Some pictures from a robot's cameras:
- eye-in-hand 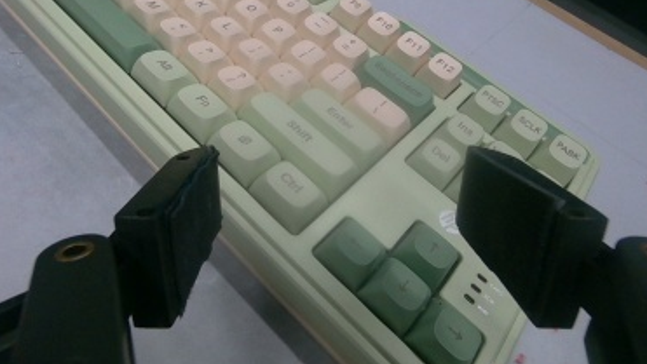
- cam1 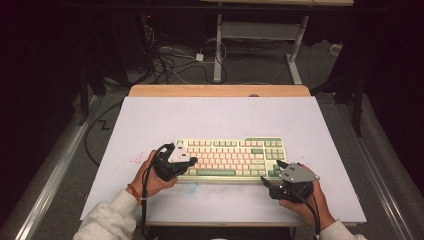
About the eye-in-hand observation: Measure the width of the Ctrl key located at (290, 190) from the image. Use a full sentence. The Ctrl key located at (290, 190) is approximately 2.2 centimeters in width.
